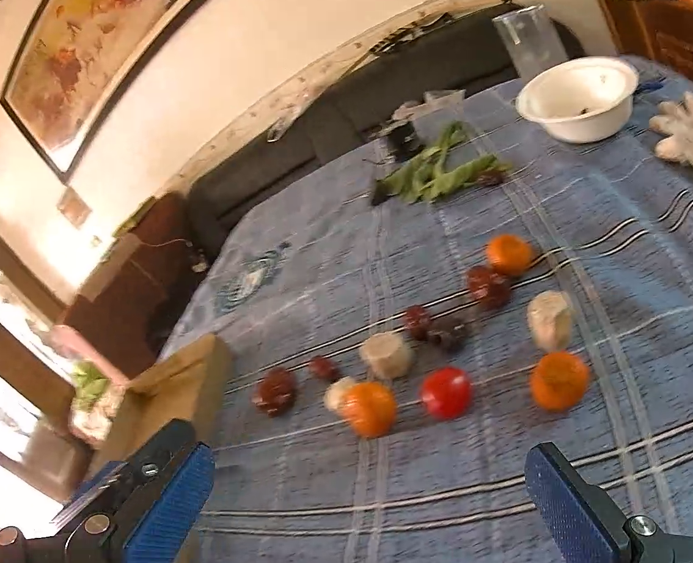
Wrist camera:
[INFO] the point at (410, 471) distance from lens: 7.7 inches
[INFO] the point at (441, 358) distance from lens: 9.8 inches
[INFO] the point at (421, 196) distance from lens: 16.9 inches
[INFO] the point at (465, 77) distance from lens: 45.3 inches
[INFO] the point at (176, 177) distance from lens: 76.1 inches
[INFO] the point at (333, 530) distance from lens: 7.5 inches
